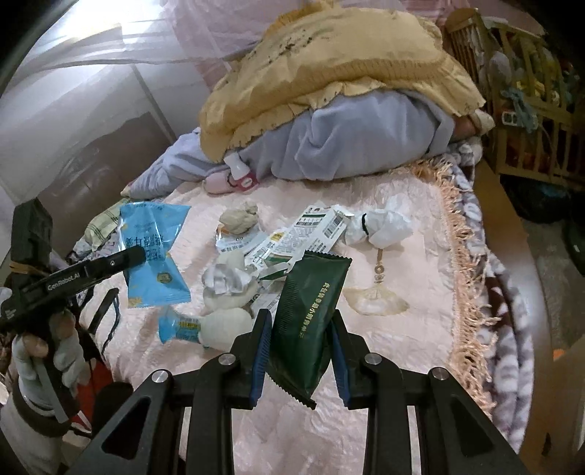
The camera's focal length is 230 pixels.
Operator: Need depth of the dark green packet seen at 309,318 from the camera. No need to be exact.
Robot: 106 mm.
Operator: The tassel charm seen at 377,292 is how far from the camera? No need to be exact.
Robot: 211 mm.
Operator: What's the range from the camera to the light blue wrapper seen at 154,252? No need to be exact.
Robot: 190 mm.
